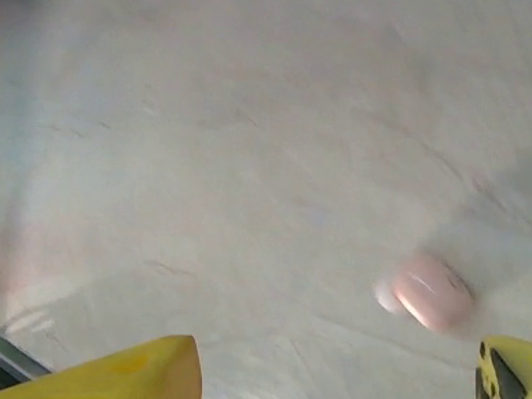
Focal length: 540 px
Straight-line range from the fingertips to the loose earbud at (430, 292): 0.057 m.
